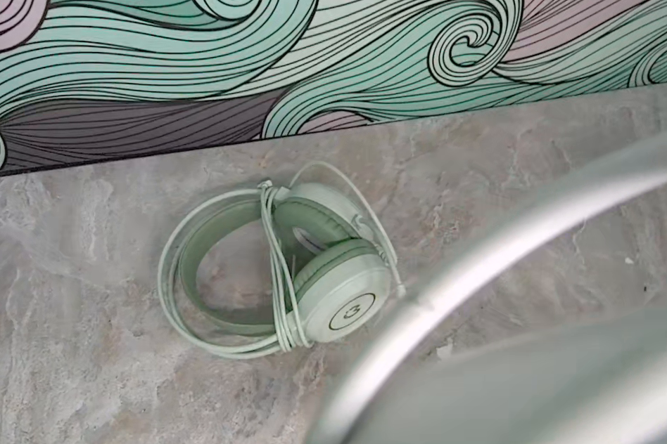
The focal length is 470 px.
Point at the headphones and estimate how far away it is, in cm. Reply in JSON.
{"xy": [331, 255], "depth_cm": 42.4}
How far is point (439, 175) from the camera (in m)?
0.604
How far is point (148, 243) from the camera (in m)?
0.550
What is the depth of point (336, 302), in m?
0.414
